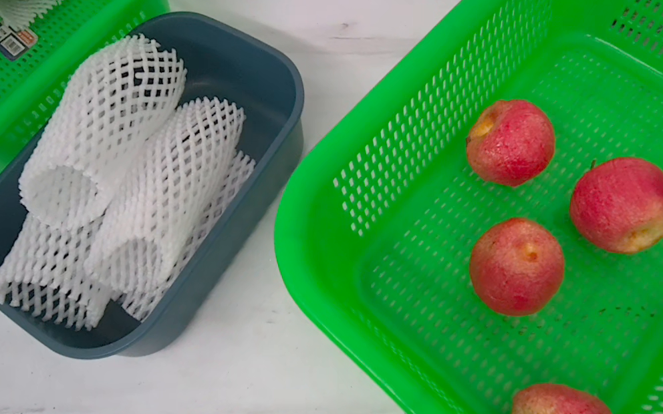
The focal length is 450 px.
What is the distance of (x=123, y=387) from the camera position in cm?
32.4

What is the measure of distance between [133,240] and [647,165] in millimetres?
328

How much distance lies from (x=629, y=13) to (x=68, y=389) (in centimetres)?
51.2

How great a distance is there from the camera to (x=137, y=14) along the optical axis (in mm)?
379

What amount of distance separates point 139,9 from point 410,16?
0.237m

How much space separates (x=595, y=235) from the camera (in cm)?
29.1

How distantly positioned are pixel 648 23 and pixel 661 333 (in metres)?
0.230

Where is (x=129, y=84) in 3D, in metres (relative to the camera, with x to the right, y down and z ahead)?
(-0.131, -0.072, 0.313)

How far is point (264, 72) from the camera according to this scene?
0.376 m

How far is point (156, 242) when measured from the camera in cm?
27.8

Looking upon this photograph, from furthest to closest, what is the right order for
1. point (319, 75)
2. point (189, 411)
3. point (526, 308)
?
point (319, 75)
point (189, 411)
point (526, 308)

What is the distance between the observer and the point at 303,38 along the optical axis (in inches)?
17.76

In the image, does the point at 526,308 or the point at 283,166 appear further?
the point at 283,166

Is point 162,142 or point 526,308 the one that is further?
point 162,142

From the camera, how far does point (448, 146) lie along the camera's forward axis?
0.356m

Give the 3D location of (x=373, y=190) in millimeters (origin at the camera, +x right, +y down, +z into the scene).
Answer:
(30, -9, 315)

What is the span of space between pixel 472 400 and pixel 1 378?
0.345 m

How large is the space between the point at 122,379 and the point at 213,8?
0.342m

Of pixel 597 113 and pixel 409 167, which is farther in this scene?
pixel 597 113

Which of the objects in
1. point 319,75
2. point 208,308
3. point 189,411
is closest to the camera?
point 189,411

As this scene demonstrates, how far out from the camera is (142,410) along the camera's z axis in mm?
315

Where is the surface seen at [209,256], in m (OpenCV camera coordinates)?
(-0.080, 0.032, 0.302)

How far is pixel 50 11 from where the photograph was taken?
50.0cm
